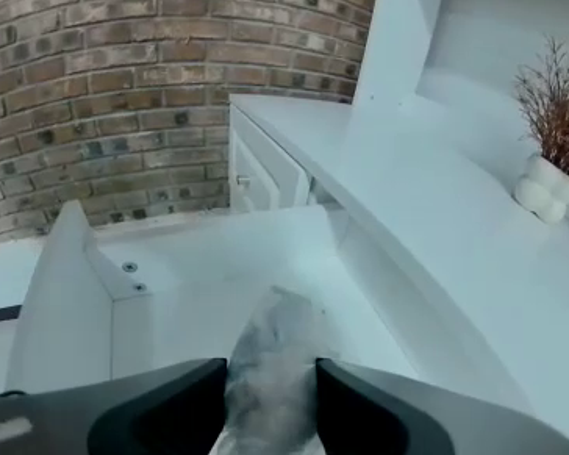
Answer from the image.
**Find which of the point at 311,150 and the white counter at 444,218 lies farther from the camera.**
point at 311,150

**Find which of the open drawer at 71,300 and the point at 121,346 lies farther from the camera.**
point at 121,346

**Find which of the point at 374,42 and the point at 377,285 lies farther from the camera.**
point at 374,42

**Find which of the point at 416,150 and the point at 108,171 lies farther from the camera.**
point at 108,171

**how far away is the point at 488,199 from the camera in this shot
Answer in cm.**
27.4

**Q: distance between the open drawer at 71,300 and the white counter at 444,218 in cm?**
33.3

